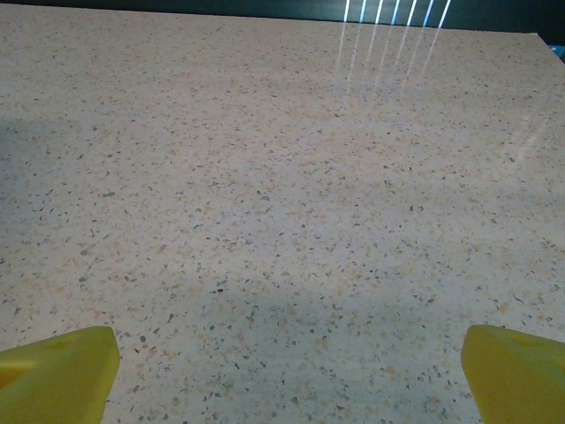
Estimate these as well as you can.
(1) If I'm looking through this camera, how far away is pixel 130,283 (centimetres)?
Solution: 18.4 centimetres
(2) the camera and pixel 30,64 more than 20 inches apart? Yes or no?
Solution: No
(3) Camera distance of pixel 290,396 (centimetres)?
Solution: 15.3 centimetres
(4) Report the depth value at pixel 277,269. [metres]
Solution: 0.193 metres
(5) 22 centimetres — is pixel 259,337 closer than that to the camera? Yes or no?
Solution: Yes
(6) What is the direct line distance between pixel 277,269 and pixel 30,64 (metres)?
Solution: 0.315 metres
